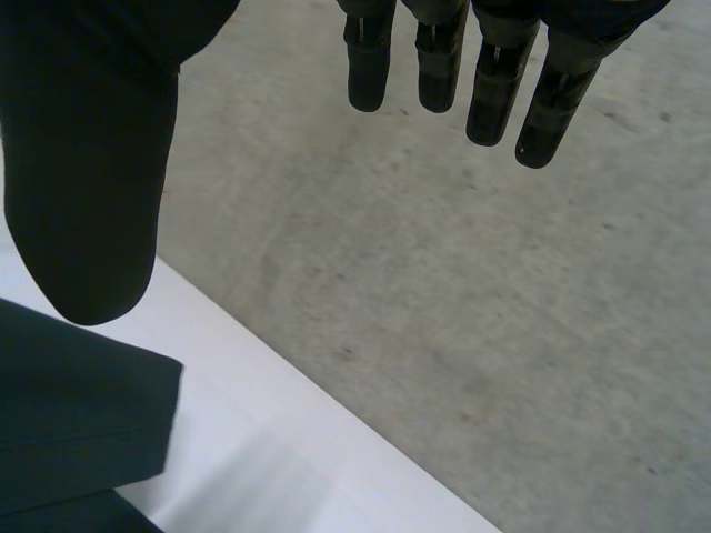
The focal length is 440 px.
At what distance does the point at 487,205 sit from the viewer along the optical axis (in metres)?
0.618

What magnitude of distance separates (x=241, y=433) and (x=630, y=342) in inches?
20.33

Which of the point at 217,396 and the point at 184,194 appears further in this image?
the point at 184,194

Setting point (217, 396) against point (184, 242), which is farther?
point (184, 242)

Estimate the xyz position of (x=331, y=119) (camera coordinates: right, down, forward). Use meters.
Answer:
(-0.030, -0.219, 0.667)

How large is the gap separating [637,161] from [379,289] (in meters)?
0.385

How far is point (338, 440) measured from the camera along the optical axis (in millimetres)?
612

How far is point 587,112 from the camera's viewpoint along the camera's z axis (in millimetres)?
574

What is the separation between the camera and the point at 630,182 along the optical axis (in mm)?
567

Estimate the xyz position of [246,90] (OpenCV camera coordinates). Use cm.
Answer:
(-16.9, -27.7, 70.0)

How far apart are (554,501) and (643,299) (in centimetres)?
31.5

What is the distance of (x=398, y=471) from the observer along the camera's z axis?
634 mm

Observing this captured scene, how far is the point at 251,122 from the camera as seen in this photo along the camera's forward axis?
0.702m

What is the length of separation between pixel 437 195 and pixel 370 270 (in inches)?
5.84

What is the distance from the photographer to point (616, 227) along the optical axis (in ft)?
1.889

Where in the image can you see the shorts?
(78, 412)

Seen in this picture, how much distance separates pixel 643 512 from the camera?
0.596 m
